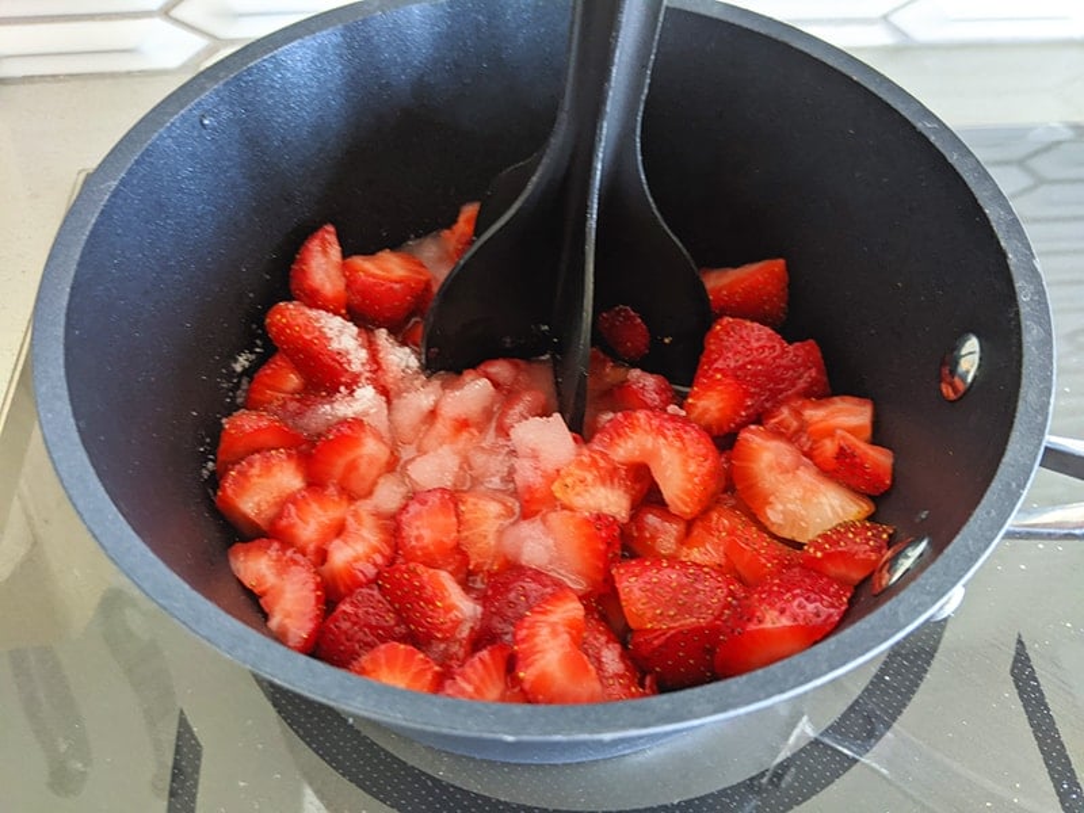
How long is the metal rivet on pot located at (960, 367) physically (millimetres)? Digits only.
14
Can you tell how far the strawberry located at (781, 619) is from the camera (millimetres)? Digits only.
295
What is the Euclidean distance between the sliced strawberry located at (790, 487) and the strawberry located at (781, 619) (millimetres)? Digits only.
45
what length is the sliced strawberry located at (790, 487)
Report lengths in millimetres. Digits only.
31
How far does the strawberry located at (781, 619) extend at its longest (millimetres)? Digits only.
27
